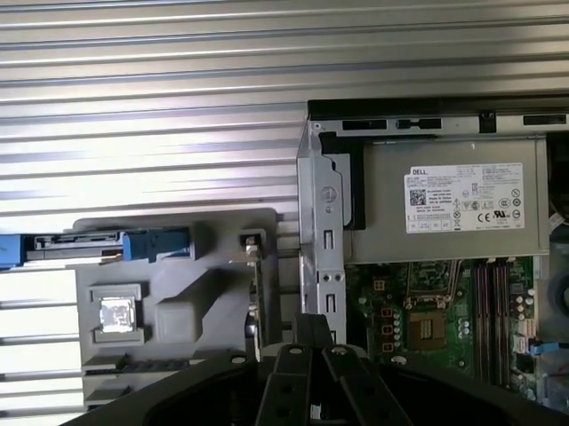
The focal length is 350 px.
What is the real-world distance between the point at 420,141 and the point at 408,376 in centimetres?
16.2

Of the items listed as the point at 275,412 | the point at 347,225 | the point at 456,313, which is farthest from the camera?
the point at 456,313

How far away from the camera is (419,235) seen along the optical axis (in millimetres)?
224

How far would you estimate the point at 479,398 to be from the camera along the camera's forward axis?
0.086 meters

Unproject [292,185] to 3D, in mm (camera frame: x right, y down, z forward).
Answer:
(8, -34, 378)

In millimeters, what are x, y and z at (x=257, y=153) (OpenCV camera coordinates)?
(-30, -68, 378)

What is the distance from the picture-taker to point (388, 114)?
21.2 cm

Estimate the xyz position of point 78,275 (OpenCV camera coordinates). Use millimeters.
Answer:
(-219, 62, 370)

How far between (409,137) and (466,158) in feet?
0.137

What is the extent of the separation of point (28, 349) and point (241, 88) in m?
0.367

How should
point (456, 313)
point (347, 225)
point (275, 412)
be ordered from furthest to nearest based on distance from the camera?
point (456, 313) → point (347, 225) → point (275, 412)

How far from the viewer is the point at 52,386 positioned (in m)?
0.380

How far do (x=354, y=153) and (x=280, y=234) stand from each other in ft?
0.604

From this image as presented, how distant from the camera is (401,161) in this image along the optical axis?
22.3 centimetres

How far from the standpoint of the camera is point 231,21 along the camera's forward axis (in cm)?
37.5

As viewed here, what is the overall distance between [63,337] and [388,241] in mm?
363

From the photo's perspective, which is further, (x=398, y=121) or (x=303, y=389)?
(x=398, y=121)

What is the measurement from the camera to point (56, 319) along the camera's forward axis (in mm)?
378

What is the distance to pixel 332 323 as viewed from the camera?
0.208 metres

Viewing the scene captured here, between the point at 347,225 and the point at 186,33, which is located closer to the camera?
the point at 347,225

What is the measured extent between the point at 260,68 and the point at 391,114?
0.695 ft

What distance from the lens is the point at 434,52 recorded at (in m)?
0.377
